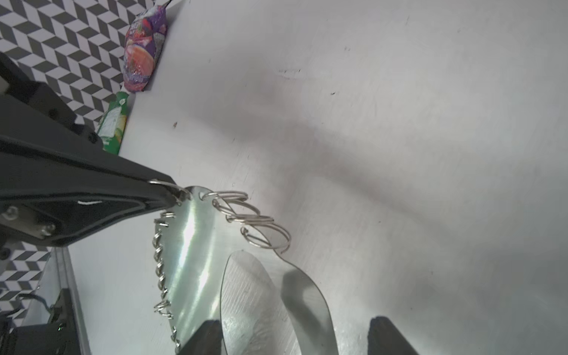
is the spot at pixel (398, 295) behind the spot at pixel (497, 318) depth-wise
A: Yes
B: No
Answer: A
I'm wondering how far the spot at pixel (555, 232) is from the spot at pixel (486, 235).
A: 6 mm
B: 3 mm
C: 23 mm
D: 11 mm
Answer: C
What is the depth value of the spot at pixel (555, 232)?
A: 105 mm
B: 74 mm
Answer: A
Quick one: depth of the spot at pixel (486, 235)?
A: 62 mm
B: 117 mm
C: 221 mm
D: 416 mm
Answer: B
